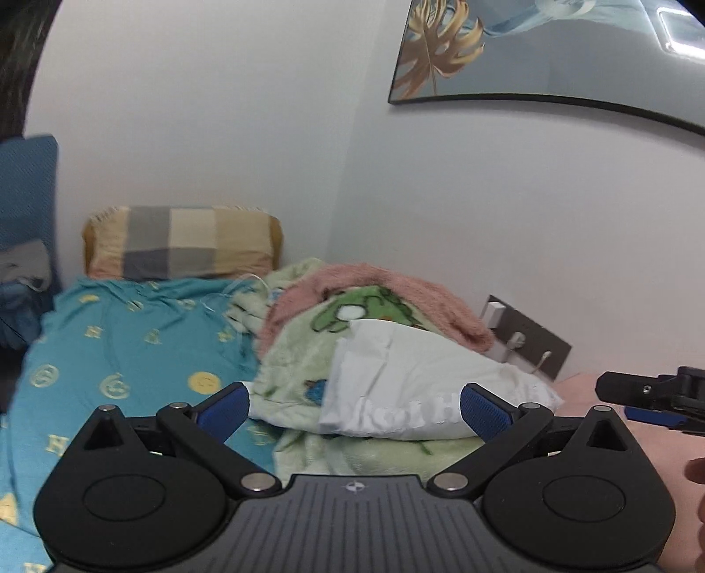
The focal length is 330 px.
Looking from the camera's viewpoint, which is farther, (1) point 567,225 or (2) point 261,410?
(1) point 567,225

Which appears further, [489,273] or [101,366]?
[489,273]

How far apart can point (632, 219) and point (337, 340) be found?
0.654 meters

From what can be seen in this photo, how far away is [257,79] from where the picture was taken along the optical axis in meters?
1.140

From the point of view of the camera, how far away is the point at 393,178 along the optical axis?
1.164 m

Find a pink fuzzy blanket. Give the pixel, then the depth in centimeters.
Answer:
(387,282), 68.6 centimeters

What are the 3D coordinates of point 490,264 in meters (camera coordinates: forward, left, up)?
(0.826, -0.360, 0.120)

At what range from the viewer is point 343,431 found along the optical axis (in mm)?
389

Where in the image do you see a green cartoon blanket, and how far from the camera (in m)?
[303,352], 0.607 m

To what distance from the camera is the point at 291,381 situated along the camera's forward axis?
1.883 feet

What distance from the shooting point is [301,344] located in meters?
0.625

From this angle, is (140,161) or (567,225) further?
(140,161)

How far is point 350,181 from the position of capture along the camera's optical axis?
4.705 feet

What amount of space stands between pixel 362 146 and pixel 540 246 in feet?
3.118

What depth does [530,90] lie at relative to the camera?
61.6cm

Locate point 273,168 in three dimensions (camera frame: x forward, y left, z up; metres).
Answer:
(1.373, 0.373, 0.641)

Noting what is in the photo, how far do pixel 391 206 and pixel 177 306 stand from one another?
817mm

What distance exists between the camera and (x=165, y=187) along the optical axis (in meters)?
1.163

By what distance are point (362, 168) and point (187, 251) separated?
2.619 feet

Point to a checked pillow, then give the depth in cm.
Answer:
[180, 242], 104.6 cm
